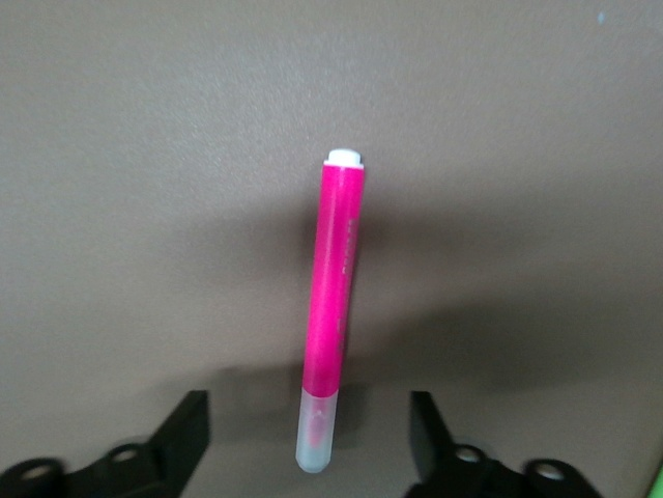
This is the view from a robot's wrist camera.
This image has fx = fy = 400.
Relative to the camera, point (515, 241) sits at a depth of 163mm.
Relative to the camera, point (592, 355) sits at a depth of 173mm.
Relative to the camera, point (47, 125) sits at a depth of 153mm.
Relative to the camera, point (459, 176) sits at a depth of 158mm.
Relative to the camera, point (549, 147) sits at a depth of 156mm.
